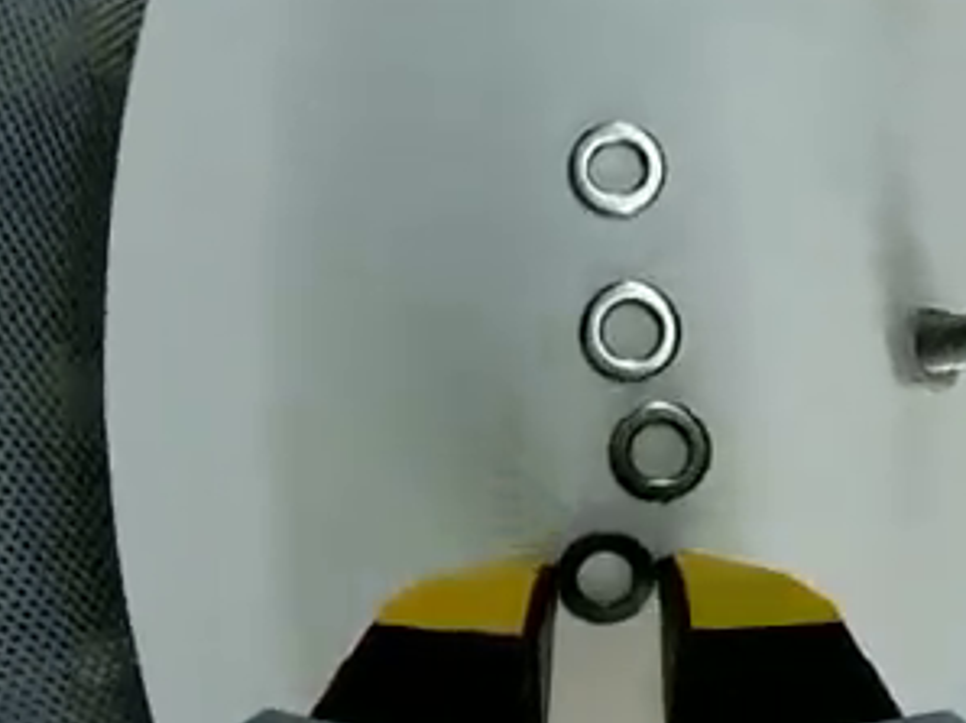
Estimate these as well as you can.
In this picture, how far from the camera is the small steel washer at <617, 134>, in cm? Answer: approx. 13.9 centimetres
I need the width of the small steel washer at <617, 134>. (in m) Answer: approx. 0.018 metres
